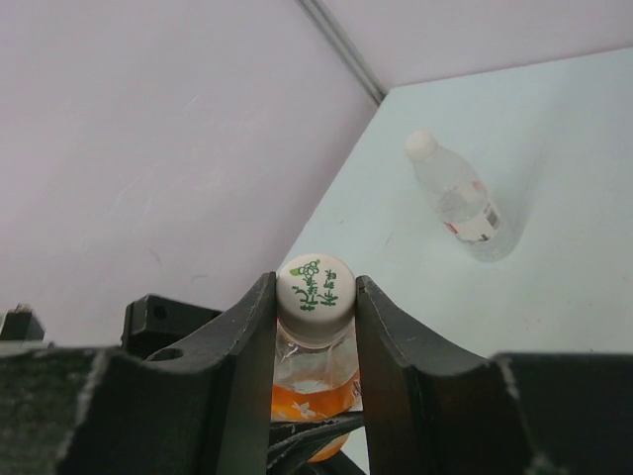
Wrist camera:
Would the gripper, opening to 8 cm, be wide enough for the bottle @ (x=456, y=193)? (Y/N)
Y
The white cap @ (x=315, y=282) is the goal: which vertical direction on screen gets the bottle @ (x=456, y=193) there?
down
camera-relative depth of the white cap @ (x=315, y=282) versus the bottle @ (x=456, y=193): farther or closer?
closer
left or right: which way does the bottle @ (x=456, y=193) go to reach the white cap @ (x=315, y=282)?
left
